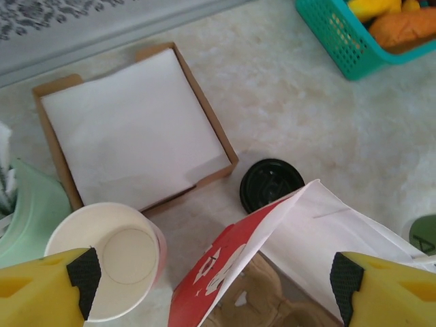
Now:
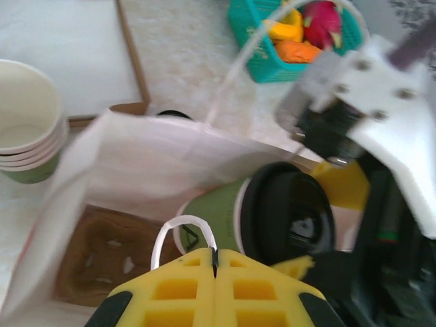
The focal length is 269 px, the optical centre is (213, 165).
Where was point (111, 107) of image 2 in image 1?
[199, 182]
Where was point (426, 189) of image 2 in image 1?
out of view
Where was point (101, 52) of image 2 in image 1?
[173, 115]
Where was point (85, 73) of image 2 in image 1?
[163, 145]
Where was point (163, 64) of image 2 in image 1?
[238, 98]
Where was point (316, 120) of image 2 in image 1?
moved
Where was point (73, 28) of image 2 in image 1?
[140, 97]
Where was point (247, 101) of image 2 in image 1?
[345, 109]
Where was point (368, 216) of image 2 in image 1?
out of view
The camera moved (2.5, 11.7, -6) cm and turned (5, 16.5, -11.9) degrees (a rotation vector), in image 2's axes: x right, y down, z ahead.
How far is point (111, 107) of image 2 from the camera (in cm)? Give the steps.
Same point in image 1: (199, 182)
Lens distortion: small
Without the rotation = (199, 182) rotated by (-5, -16.5, 11.9) degrees = (112, 196)
Disparity in y = 196 − 107 = 89 px
Pixels from centre = 196 − 165 = 31 px
Depth = (focal length × move down − pixels from centre × move ahead) ÷ disparity = (269 × 11.7 − 31 × (-6)) ÷ 89 = (3147.3 − (-186)) ÷ 89 = 3333.3 ÷ 89 = 37.5 cm
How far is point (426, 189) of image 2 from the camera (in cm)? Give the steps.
Same point in image 1: out of view, so can't triangulate
Depth by eye ≈ 9.4 cm
